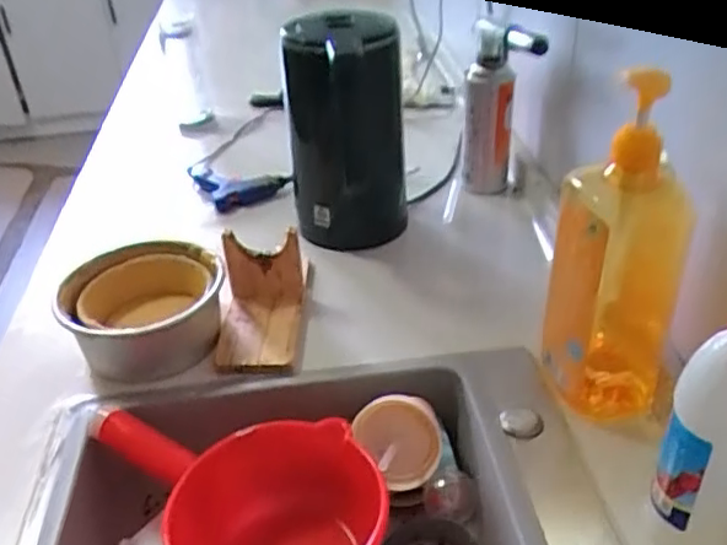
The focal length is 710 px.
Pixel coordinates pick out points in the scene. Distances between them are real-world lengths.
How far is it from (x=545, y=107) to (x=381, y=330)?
1.467 ft

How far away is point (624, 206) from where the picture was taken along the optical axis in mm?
545

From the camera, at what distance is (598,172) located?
555 millimetres

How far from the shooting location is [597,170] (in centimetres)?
55.5

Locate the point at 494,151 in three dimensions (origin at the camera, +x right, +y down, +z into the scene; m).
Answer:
(0.182, -0.168, 0.985)

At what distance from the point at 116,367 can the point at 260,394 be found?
0.479 feet

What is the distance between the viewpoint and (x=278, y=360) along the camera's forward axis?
69.9 centimetres

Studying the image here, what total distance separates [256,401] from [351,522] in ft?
0.46

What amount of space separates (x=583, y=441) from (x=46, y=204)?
7.837 feet

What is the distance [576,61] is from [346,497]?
559mm

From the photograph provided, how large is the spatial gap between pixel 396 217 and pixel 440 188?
0.14 meters

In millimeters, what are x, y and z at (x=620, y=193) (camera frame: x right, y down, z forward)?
(196, -60, 539)

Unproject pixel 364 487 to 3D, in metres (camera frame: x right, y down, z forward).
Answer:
(0.001, 0.190, 0.627)

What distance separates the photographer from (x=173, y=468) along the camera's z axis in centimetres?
62.1

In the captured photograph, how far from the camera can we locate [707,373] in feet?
1.45

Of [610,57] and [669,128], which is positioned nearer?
[669,128]

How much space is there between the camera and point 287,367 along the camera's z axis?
0.69 m

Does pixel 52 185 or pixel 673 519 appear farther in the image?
pixel 52 185

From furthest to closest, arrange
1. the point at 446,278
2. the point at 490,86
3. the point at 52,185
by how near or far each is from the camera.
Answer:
the point at 52,185
the point at 490,86
the point at 446,278

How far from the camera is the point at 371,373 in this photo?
0.69 meters

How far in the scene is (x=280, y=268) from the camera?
0.74 metres

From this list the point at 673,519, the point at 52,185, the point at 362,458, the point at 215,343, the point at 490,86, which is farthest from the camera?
the point at 52,185

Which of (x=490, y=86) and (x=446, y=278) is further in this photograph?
(x=490, y=86)
